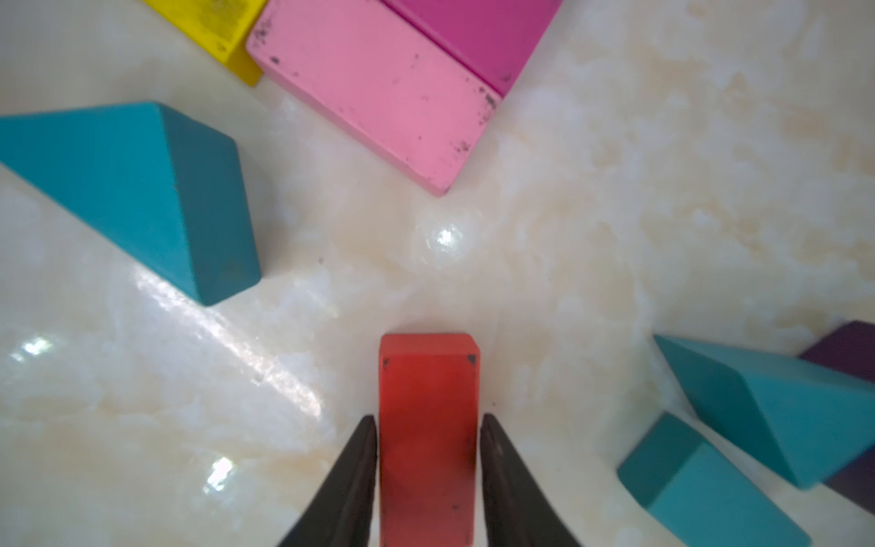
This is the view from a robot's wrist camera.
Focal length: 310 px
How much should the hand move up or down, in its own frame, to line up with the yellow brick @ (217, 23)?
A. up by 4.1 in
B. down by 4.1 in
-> A
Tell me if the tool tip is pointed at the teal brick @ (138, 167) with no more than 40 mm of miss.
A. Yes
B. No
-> B
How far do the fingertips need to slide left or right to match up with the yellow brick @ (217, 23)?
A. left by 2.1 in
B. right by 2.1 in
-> A
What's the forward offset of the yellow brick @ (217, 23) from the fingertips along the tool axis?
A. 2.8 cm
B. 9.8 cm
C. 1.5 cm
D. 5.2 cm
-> A
